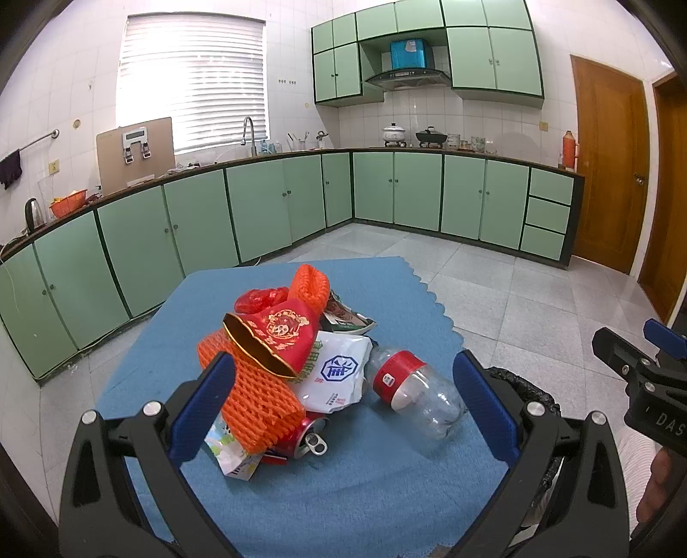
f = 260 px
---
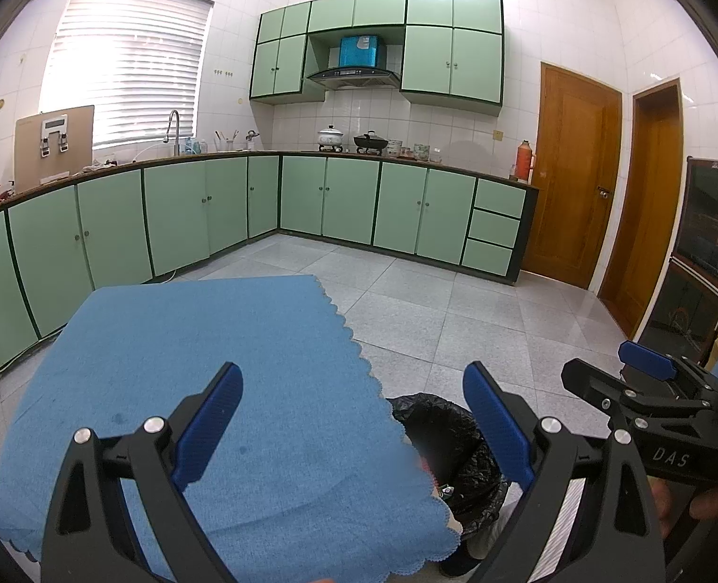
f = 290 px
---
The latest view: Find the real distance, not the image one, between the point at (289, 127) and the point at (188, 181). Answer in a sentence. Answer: The distance of the point at (289, 127) from the point at (188, 181) is about 6ft.
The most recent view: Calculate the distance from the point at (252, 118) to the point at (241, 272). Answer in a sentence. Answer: The distance separating the point at (252, 118) and the point at (241, 272) is roughly 6ft.
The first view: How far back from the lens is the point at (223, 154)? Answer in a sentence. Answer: The camera is separated from the point at (223, 154) by 6ft.
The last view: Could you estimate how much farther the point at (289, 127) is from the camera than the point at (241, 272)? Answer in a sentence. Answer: The point at (289, 127) is farther from the camera than the point at (241, 272) by 3ft.
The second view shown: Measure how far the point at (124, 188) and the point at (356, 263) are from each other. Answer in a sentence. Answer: In the real scene, the point at (124, 188) and the point at (356, 263) are separated by 5ft, point to point.
